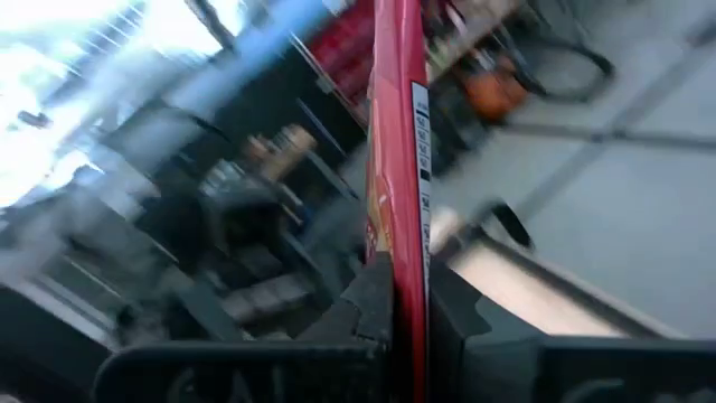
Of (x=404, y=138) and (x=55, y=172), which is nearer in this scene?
(x=404, y=138)

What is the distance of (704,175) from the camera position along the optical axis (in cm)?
141.1

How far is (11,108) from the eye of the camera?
3197mm

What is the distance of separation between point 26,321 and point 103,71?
7.703ft

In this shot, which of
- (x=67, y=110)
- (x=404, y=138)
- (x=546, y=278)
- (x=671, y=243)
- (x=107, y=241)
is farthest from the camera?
(x=107, y=241)

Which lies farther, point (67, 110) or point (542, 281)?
point (67, 110)

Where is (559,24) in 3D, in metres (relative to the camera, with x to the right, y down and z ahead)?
(1.743, -1.563, 3.094)

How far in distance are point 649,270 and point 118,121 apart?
443.9 centimetres

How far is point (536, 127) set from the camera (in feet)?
8.286

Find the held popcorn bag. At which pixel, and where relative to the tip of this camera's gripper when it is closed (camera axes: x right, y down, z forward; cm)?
(398, 168), offset (-0.1, -2.7, -2.4)

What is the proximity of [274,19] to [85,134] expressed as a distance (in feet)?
7.537

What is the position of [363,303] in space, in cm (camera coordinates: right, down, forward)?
(0.1, 1.9, 7.0)

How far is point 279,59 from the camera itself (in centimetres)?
392.8

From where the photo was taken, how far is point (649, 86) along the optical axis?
2019mm

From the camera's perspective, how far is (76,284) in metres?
4.055

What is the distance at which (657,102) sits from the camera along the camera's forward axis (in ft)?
6.195

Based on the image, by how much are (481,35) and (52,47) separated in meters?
3.683

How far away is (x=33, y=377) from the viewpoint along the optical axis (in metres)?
2.336
